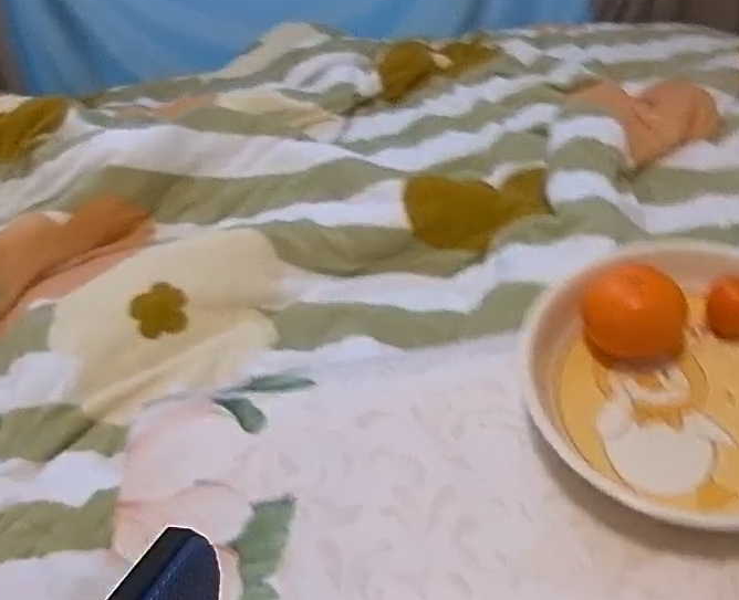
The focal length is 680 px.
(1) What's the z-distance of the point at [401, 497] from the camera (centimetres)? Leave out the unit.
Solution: 33
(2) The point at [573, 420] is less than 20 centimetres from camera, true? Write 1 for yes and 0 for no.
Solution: 0
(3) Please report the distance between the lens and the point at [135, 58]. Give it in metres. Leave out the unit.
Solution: 1.45
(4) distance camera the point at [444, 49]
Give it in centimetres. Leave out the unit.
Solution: 121
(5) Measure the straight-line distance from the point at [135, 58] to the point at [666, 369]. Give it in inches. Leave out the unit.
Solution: 57
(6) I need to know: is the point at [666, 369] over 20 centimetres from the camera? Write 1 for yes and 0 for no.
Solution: 1
